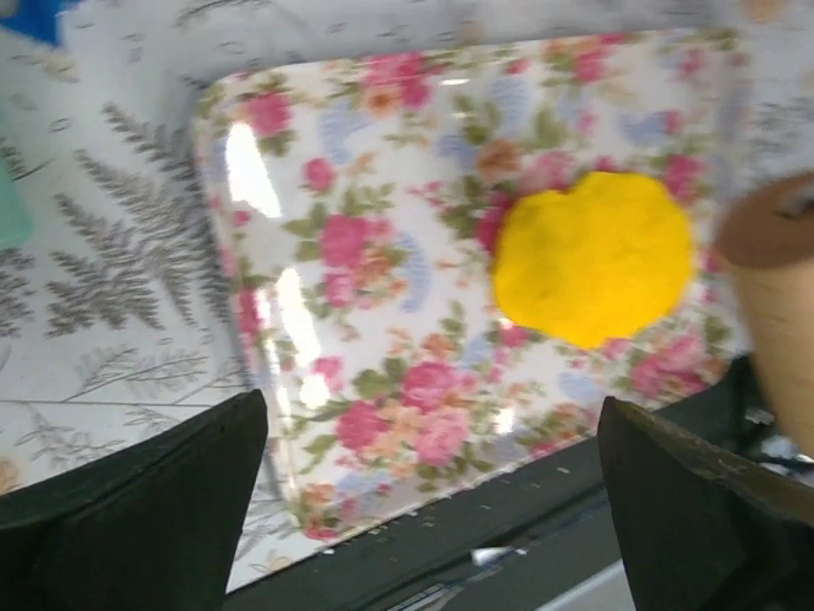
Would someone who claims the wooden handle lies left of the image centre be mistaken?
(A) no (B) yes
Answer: B
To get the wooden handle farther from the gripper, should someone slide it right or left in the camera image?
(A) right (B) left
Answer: A
